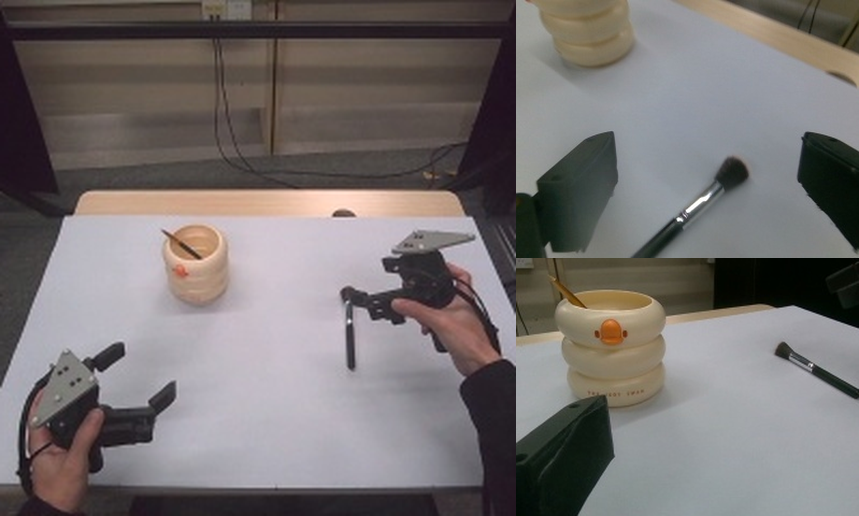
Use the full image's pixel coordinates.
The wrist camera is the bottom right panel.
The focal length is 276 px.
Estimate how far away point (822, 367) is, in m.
0.406
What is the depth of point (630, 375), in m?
0.265
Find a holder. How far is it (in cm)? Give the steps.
Pixel: (612, 349)
Edges: (562, 343), (663, 343)
Apparent span = 663 - 562 = 101 px
True span ~ 9.5 cm
Distance = focal length * true span / apparent span = 276 * 9.5 / 101 = 26.0 cm
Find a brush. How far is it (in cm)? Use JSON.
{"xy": [818, 370], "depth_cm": 37.9}
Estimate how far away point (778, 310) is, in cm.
65.8
